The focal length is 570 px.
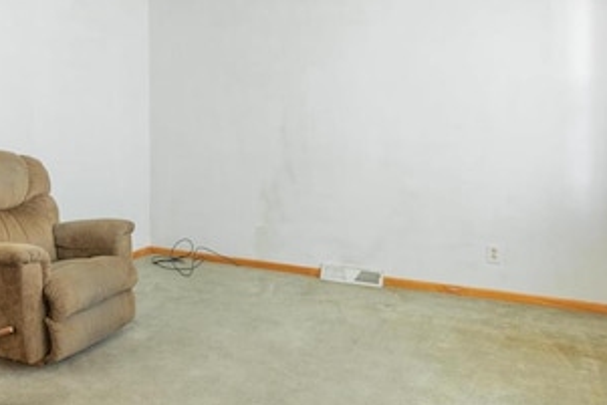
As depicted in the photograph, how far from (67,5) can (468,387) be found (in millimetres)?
3610

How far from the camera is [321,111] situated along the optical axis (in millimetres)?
4505

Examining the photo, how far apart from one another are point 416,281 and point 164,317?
6.15 feet

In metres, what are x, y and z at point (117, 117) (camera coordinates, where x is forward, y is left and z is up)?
(4.67, 1.62, 0.73)

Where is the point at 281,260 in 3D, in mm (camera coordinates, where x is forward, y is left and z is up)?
(4788, 216, -454)

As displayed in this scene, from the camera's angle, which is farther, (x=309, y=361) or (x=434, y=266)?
(x=434, y=266)

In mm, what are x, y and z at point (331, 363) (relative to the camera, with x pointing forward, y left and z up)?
(3111, -110, -797)

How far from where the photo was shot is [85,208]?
4.34m

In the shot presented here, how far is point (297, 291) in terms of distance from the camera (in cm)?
427

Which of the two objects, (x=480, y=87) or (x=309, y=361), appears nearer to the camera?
(x=309, y=361)

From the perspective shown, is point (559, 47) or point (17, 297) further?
point (559, 47)

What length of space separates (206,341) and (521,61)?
8.97 ft

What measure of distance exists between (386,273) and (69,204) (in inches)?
96.3

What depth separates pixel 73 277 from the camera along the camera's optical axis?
278 centimetres

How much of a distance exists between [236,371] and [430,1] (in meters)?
2.85

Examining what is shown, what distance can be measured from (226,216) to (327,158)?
104cm

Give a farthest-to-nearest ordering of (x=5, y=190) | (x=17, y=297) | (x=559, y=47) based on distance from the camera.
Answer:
(x=559, y=47) → (x=5, y=190) → (x=17, y=297)

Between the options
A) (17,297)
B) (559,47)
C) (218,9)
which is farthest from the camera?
(218,9)

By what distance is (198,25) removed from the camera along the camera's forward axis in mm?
4746

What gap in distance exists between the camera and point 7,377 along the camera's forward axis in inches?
106

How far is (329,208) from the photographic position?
15.1ft

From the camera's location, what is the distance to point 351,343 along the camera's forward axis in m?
3.38

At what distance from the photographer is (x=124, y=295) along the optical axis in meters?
3.20
